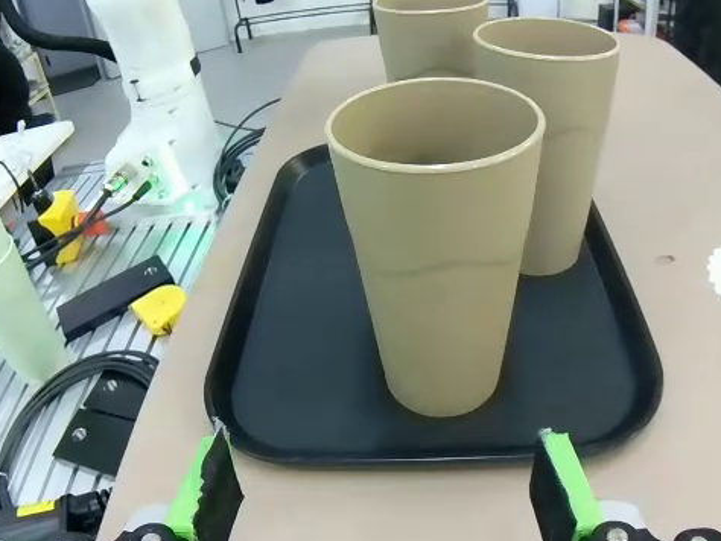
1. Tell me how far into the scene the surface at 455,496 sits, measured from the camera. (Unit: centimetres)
25.2 centimetres
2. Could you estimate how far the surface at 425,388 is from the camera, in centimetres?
27.0 centimetres
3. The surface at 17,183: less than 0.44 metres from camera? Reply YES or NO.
NO
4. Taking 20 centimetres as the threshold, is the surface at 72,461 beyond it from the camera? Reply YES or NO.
YES
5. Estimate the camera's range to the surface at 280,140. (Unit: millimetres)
576 millimetres
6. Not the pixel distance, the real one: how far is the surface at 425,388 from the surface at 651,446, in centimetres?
12.8 centimetres
